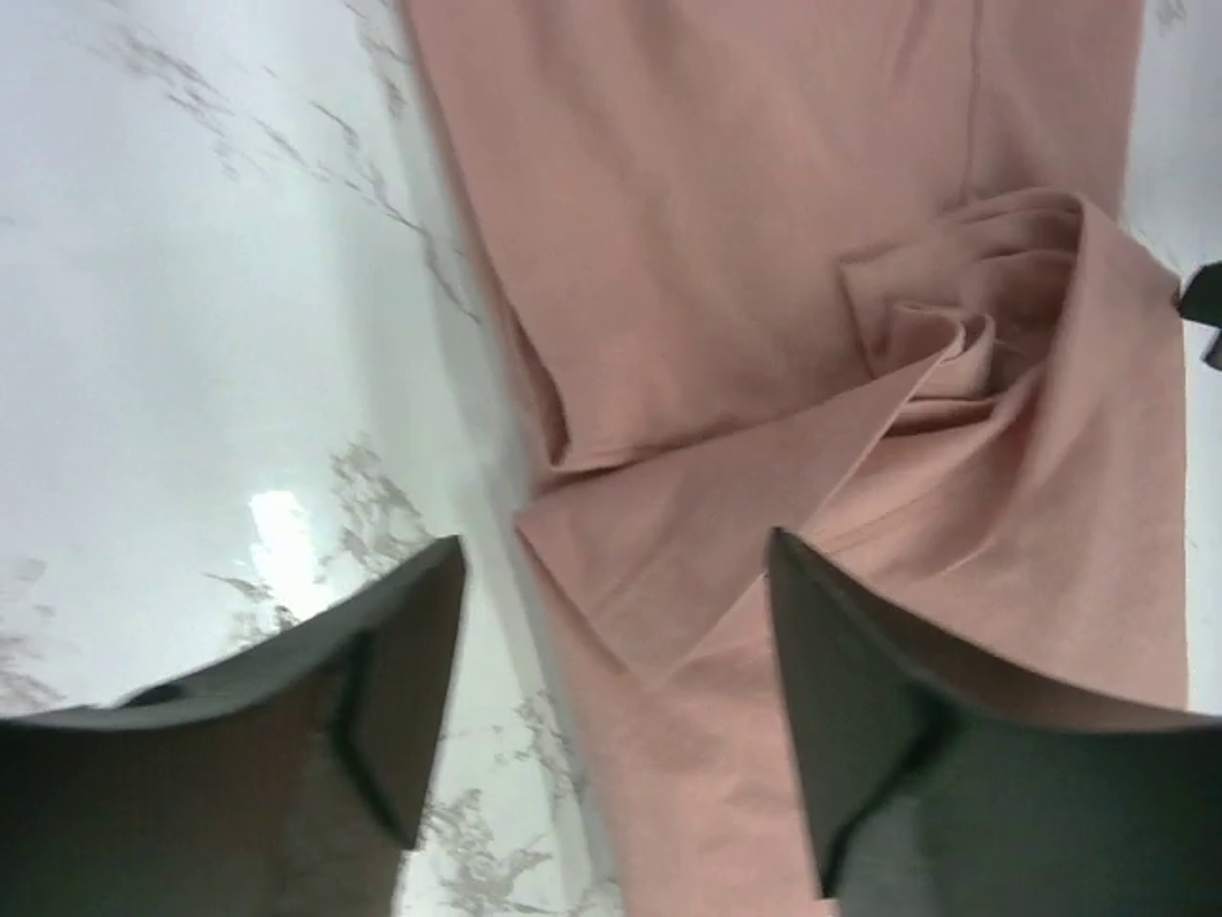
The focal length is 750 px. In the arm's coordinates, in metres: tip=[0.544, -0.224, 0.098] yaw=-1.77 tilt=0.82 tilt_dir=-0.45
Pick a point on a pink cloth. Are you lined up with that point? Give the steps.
Pink cloth: at (787, 300)
Where the gripper would land if lowered vertically: (555, 506)
Offset right in the picture ≈ 0.078 m
Offset up in the picture ≈ 0.061 m
Picture right, in the arm's axes = (cos(yaw), sin(yaw)) = (cos(-1.77), sin(-1.77)) = (-0.198, -0.980)
Picture up, in the arm's axes = (-sin(yaw), cos(yaw)) = (0.980, -0.198)
Move = offset right × picture right + offset up × picture up = 0.078 × (-0.198, -0.980) + 0.061 × (0.980, -0.198) = (0.044, -0.089) m
New position = tip + move = (0.544, -0.224) + (0.044, -0.089) = (0.588, -0.313) m
Length of the move = √(0.044² + (-0.089)²) = 0.099 m
Lined up (within 0.02 m)? 0.099 ≥ 0.02, so no
